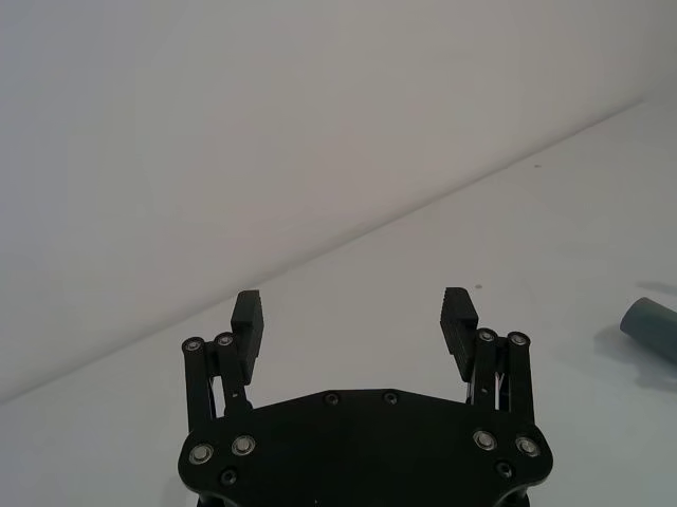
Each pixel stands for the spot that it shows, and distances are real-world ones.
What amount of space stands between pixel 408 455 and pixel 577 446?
19.0 cm

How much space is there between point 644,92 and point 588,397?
0.610 metres

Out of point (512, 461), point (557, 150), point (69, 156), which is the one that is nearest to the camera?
point (512, 461)

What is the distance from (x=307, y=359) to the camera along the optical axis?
31.4 centimetres

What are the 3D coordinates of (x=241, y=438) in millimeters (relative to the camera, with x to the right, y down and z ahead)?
(-23, 43, 98)

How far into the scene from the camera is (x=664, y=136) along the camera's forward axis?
1.722ft

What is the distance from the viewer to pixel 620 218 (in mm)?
405

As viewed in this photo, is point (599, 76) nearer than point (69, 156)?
No

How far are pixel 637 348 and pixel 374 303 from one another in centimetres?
18.9

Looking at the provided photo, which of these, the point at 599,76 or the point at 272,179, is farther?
the point at 599,76

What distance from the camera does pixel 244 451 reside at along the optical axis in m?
0.095

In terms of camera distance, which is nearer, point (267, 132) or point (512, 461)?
point (512, 461)

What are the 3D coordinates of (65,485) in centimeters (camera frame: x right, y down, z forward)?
(-16.6, 14.0, 25.1)

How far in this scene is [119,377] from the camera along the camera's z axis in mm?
330

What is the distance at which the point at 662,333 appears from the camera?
24.0cm

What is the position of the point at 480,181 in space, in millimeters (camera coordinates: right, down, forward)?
(185, -96, 538)

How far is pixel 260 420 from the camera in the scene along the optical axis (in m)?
0.102

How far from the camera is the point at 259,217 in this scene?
0.402 meters

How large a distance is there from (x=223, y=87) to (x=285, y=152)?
0.080m

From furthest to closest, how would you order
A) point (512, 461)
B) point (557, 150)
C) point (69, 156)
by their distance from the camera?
point (557, 150), point (69, 156), point (512, 461)

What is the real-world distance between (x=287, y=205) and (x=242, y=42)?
0.487 ft

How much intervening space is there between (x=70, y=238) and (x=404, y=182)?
33.6 cm

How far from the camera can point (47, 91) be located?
278mm
